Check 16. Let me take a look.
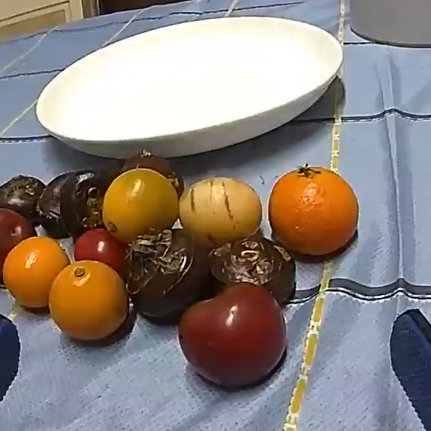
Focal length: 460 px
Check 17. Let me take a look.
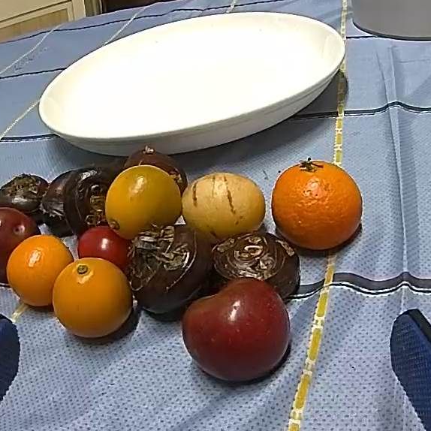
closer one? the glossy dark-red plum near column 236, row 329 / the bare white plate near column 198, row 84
the glossy dark-red plum
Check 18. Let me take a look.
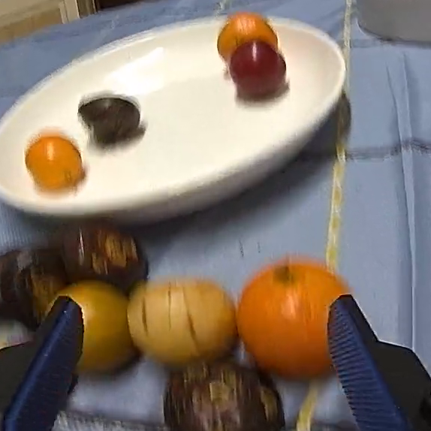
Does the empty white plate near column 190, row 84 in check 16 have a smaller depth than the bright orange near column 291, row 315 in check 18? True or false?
false
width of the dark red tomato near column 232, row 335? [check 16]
39 mm
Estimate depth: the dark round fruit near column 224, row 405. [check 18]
141 mm
